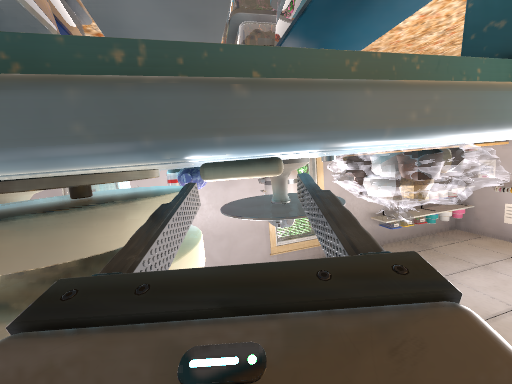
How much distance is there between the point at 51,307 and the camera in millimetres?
67

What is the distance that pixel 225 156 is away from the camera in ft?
0.471

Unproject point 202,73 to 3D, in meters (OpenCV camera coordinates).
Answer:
(-0.049, -0.110, 0.202)

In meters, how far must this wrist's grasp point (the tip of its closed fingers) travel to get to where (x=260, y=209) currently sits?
0.388

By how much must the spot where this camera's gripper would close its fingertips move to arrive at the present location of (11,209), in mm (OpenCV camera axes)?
(-255, 21, 27)

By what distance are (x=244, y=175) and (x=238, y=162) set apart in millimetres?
12

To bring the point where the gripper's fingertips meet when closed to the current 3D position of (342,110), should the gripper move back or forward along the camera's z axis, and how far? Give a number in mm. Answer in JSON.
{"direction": "back", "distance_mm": 59}

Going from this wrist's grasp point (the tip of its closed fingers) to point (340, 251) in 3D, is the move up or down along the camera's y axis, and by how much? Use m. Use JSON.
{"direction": "down", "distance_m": 0.030}

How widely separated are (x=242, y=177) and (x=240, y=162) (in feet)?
0.040

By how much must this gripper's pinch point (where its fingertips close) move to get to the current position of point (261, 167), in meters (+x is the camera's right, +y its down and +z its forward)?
(0.012, -0.018, -0.032)

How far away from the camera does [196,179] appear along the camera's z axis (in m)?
0.527

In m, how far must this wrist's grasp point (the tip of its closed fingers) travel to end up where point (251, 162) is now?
0.039

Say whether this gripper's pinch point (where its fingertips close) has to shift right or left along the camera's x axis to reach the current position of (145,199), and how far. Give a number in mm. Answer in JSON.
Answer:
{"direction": "left", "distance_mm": 109}

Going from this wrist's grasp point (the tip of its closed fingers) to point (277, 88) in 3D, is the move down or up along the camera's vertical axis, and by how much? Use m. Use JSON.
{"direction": "up", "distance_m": 0.063}

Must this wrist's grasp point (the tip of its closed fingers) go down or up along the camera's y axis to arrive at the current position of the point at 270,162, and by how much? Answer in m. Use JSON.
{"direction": "up", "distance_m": 0.022}

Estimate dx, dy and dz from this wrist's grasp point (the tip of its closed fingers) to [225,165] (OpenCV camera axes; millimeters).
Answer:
(-17, -19, -31)

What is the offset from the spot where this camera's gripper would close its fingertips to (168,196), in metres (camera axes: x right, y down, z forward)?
(-0.097, 0.008, 0.053)

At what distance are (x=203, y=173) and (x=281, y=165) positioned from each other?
64 millimetres

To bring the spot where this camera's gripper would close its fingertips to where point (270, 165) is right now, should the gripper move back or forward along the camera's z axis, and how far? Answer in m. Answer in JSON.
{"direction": "back", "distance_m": 0.032}

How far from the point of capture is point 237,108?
0.429 feet
